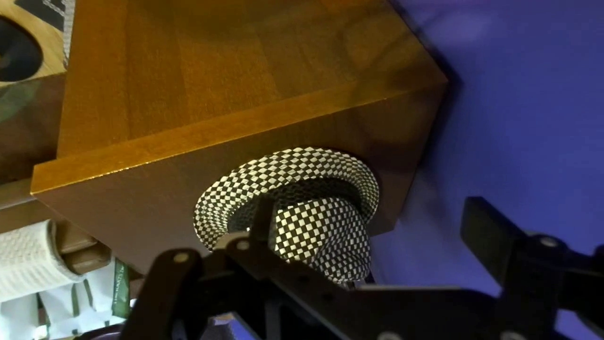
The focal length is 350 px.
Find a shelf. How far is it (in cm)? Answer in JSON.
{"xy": [236, 70], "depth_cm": 38.1}
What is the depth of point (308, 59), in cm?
38.7
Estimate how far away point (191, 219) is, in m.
0.406
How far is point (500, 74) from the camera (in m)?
0.319
